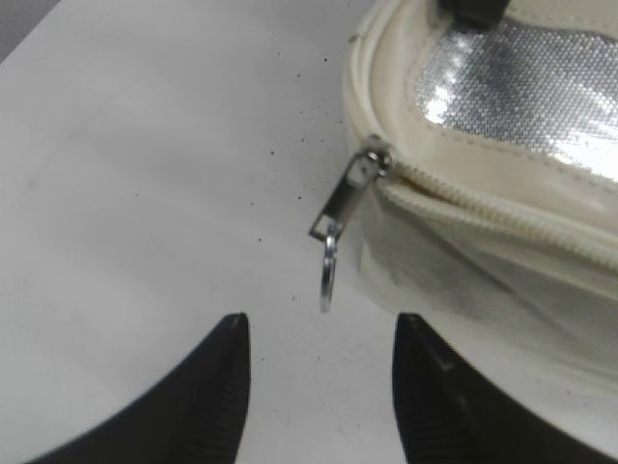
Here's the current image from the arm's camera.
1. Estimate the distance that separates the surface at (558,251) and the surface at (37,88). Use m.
0.373
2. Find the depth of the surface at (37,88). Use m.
0.357
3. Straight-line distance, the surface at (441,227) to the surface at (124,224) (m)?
0.234
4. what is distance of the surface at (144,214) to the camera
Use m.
0.299
